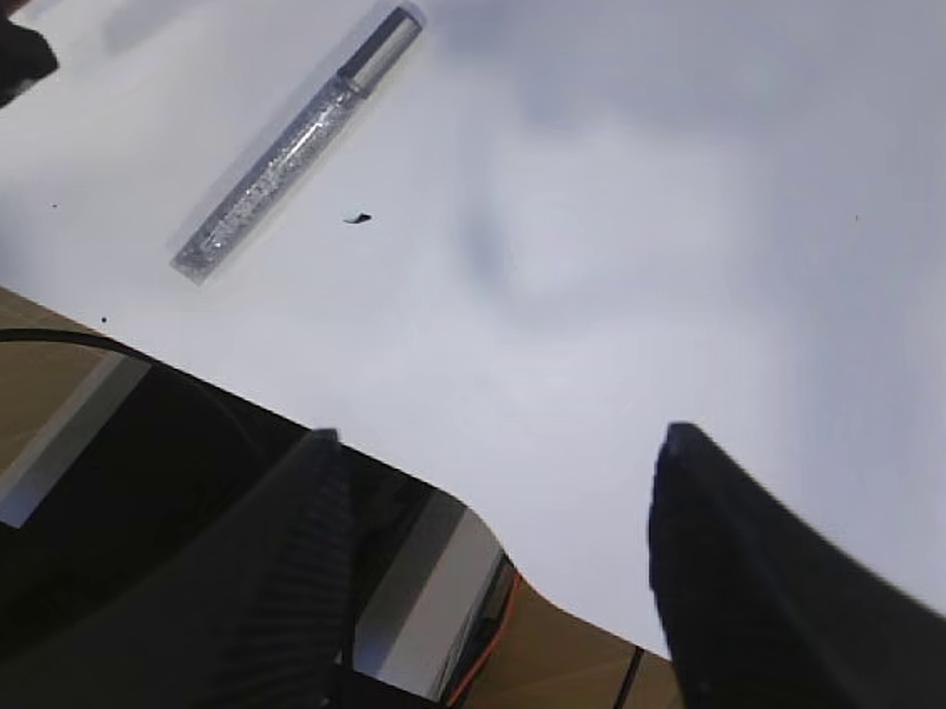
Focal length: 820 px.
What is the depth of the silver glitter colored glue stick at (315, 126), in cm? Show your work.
True span: about 12.7 cm
Endpoints: (187, 274), (411, 17)
Span in pixels = sqrt((411 - 187)^2 + (274 - 17)^2) = 341 px
Depth = focal length * true span / span in pixels = 820 * 12.7 / 341 = 30.5 cm
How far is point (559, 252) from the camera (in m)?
0.304
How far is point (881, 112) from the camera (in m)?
0.282
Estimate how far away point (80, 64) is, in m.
0.312
